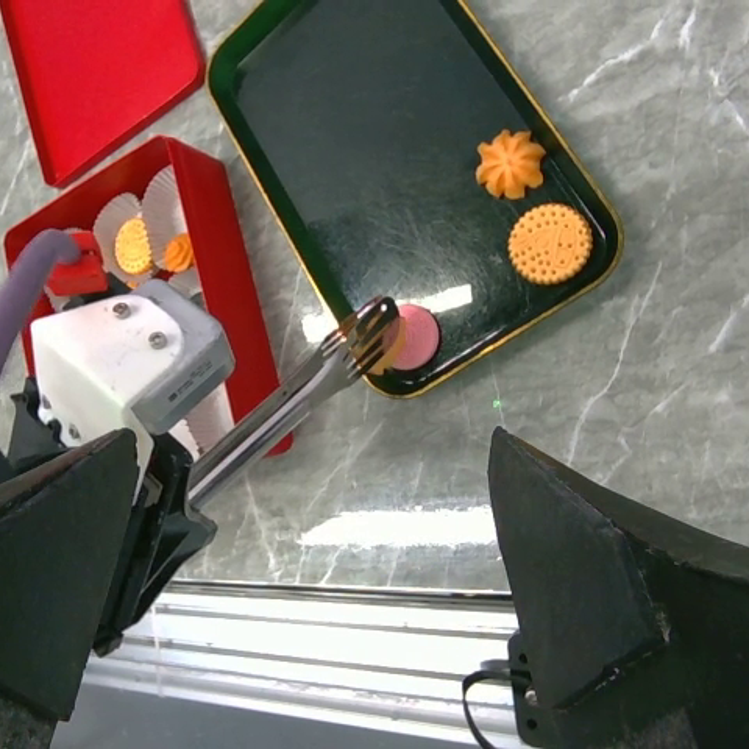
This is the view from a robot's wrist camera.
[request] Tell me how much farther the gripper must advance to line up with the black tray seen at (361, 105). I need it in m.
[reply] Estimated 0.347 meters.
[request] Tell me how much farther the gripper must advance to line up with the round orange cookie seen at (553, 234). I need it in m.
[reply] Estimated 0.217 meters.
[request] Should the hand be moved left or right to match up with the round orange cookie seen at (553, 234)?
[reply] Right!
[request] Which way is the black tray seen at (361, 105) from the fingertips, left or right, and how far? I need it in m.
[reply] Around 0.025 meters to the right.
